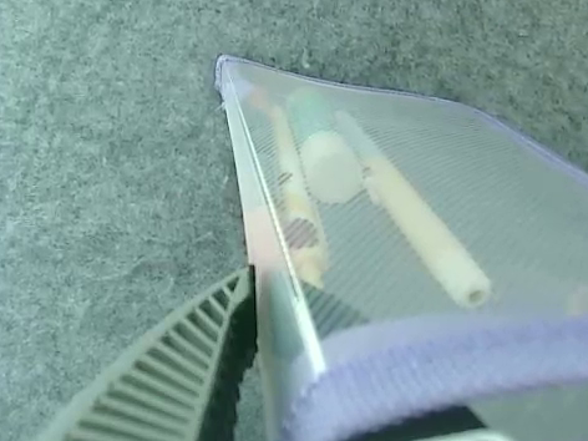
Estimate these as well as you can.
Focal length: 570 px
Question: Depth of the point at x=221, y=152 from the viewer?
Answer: Approximately 9.6 inches.

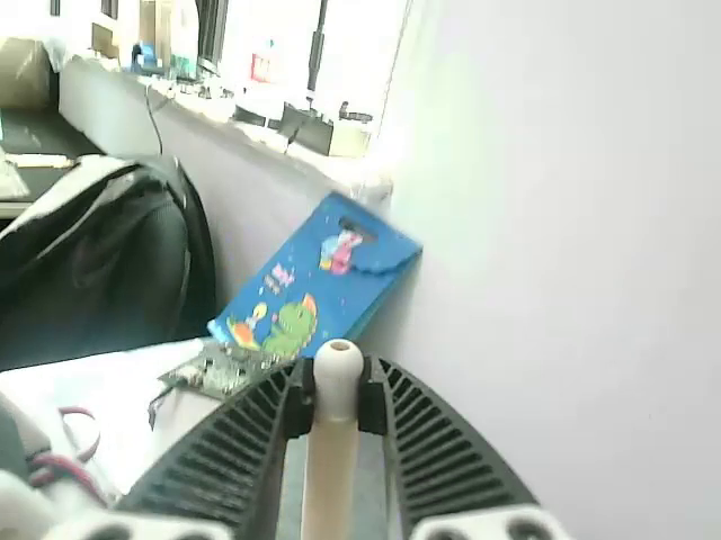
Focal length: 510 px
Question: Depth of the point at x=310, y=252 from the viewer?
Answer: Approximately 27.4 inches.

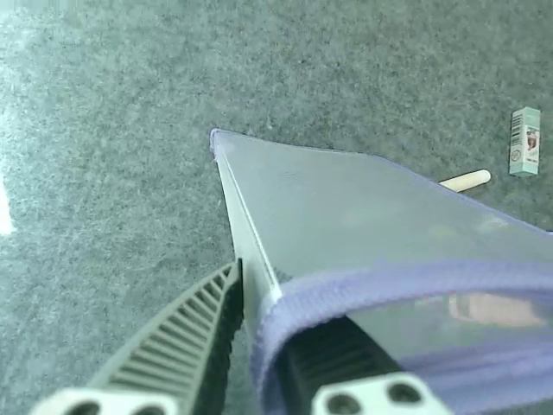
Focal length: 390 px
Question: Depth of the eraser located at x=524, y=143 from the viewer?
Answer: Approximately 11.8 inches.

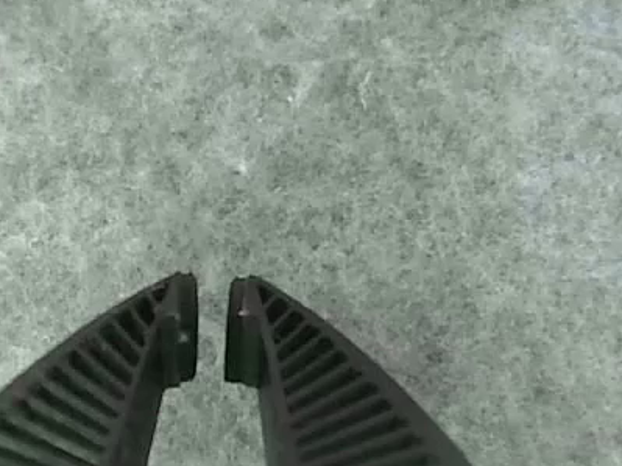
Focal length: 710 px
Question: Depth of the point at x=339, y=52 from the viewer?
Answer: Approximately 6.1 inches.

